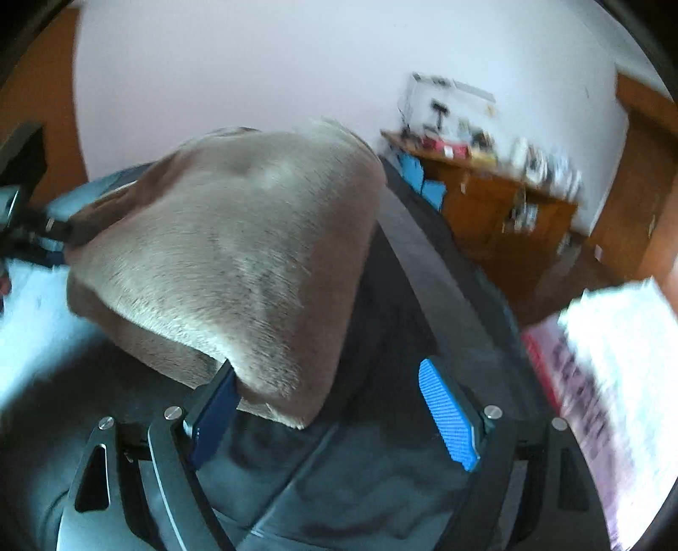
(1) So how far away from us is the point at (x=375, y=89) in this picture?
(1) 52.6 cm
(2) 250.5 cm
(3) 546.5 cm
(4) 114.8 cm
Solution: (4) 114.8 cm
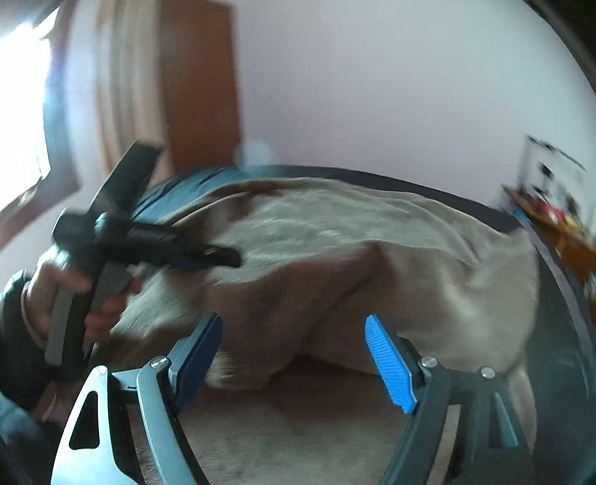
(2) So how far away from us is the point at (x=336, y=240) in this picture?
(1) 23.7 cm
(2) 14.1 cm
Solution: (1) 23.7 cm
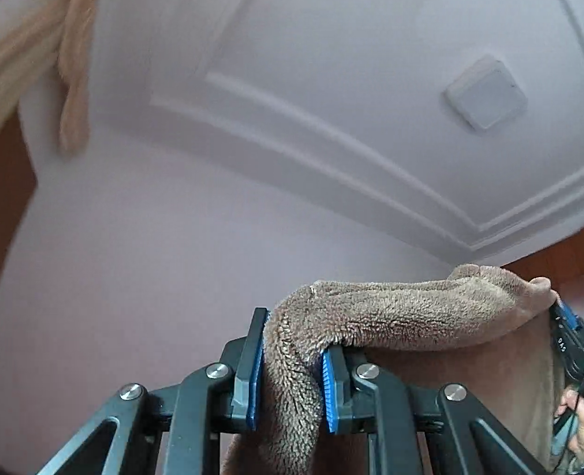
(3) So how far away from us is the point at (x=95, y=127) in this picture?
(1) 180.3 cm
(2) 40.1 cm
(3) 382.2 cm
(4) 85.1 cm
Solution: (1) 180.3 cm
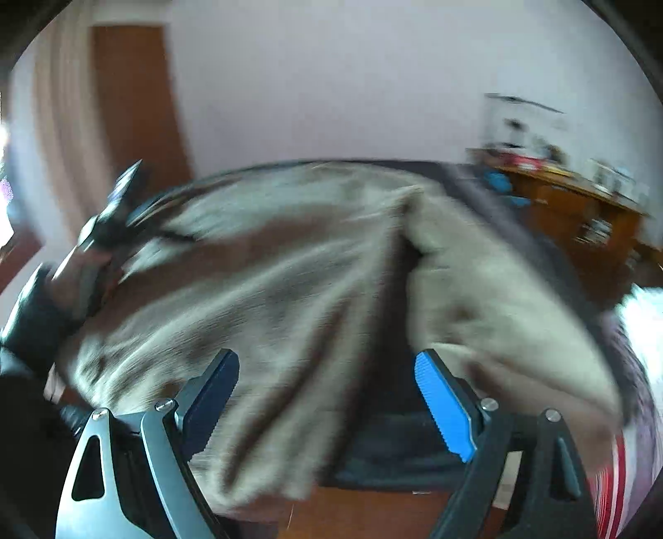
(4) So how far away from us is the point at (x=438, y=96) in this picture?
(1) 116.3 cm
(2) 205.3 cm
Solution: (1) 116.3 cm
